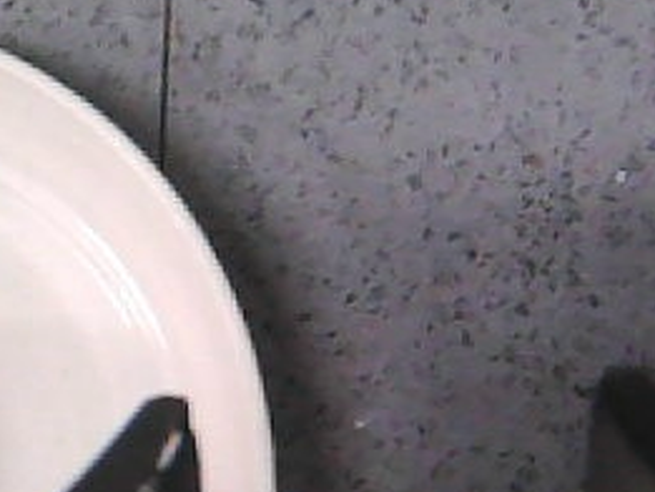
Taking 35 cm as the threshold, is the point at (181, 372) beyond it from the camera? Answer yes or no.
No.
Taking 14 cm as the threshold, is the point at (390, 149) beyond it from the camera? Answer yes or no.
Yes.
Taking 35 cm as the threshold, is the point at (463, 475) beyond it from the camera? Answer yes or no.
No.
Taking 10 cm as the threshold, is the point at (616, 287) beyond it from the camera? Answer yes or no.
Yes.
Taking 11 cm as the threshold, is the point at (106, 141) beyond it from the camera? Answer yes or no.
Yes.
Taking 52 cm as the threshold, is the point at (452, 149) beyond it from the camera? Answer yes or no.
No.
